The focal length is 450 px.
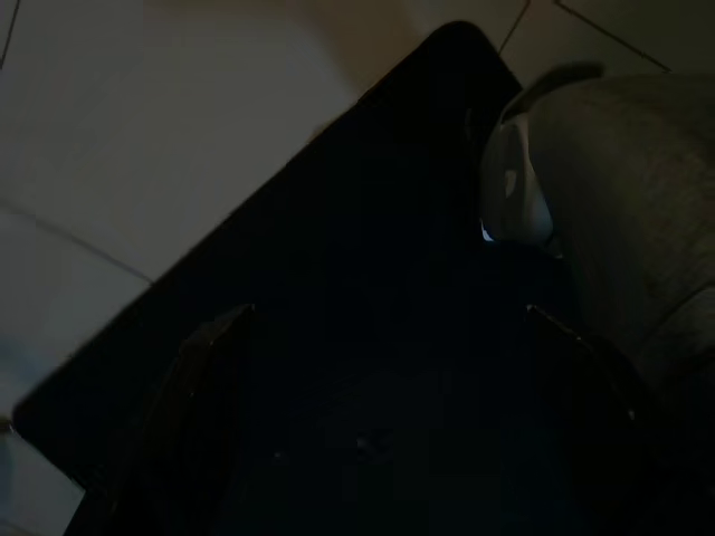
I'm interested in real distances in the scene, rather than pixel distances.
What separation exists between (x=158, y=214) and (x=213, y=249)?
8.6 centimetres

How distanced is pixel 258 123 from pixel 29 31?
11.72 inches

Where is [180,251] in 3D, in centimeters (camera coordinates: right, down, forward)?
(-24.0, -2.4, 59.2)

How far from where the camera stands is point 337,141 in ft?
1.776

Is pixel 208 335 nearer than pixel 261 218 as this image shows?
Yes

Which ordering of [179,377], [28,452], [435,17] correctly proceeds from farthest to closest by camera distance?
[28,452] → [435,17] → [179,377]

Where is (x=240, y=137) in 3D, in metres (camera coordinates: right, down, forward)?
(-0.148, -0.165, 0.551)

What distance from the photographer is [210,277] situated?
595 mm

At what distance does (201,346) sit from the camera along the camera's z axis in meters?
0.082

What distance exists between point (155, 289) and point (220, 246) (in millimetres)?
115

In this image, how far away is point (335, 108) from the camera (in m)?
0.535

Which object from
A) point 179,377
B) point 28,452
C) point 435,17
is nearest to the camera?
point 179,377

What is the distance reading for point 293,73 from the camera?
1.733 ft

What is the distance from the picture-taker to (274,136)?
1.800 ft

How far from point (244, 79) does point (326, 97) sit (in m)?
0.103

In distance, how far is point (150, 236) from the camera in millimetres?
589

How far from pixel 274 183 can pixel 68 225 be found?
0.292 metres

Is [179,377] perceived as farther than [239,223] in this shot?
No

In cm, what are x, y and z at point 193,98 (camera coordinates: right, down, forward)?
(-20.5, -21.2, 54.2)

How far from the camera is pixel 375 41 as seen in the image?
0.516m

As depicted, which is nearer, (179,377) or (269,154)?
(179,377)

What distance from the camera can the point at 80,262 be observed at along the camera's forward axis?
0.603 metres

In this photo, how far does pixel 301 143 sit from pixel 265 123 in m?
0.050
